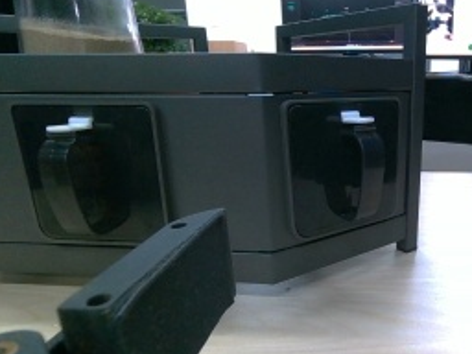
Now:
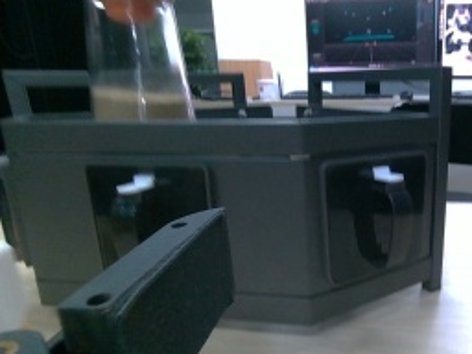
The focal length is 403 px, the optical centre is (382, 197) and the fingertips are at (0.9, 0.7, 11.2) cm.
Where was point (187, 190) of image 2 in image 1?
[131, 134]
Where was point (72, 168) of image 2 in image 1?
out of view
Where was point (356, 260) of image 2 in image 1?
[323, 211]
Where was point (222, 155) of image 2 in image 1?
[170, 94]
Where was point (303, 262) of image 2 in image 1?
[264, 212]
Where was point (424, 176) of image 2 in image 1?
[398, 124]
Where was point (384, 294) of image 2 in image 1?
[356, 253]
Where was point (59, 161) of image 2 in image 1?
out of view
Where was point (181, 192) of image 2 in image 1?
[124, 136]
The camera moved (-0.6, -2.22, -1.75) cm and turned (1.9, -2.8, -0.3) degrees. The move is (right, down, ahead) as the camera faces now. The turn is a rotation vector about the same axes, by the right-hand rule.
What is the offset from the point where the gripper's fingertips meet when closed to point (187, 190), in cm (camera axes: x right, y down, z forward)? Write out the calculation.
In image 1: (131, 134)
Lens distortion: small
Corrected for the turn = (131, 134) rotated by (-1.9, 2.8, 0.3) degrees = (159, 148)
Parallax in y = 148 - 190 = -42 px
Pixels from centre = 148 - 197 = -49 px
Depth = (focal length · move down - pixels from centre · move ahead) / parallax = (403 · (-2.22) - (-49) · (-1.75)) / (-42) = (-894.66 - 85.75) / (-42) = -980.41 / (-42) = 23.3 cm
Right of the camera = (x - centre x) · depth / focal length = (187 - 382) · 23.3 / 403 = -11.3 cm
Down from the camera = (y - centre y) · depth / focal length = (190 - 197) · 23.3 / 403 = -0.4 cm
From the fingertips = (right, down, depth) - fingertips = (-11.3, -0.4, 23.3) - (0.9, 0.7, 11.2) = (-12.2, -1.1, 12.1) cm
Between the fingers? no
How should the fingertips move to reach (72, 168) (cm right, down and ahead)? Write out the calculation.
In image 1: out of view, so can't triangulate
Estimated depth ≈ 23.8 cm
Right of the camera ≈ -18.5 cm
Down from the camera ≈ -1.7 cm
From the fingertips = (right, down, depth) - fingertips = (-18.5, -1.7, 23.8) - (0.9, 0.7, 11.2) = (-19.4, -2.4, 12.6) cm
Between the fingers? no
